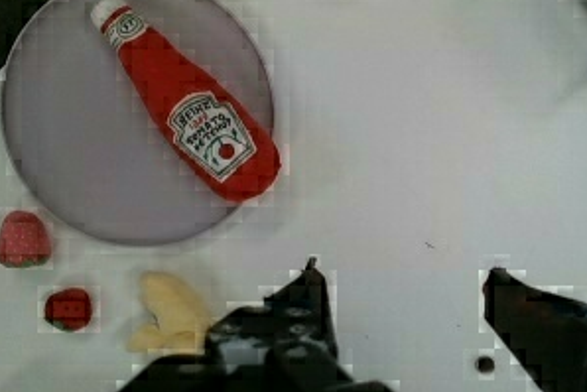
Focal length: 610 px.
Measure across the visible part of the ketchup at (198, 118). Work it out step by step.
Real size ≈ 22.3 cm
Edges: (93, 14), (266, 186)
Size in the image = √((266 − 93)² + (186 − 14)²) = 244 px
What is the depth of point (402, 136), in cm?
57.4
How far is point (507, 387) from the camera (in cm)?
56.6
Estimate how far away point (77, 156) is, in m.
0.557
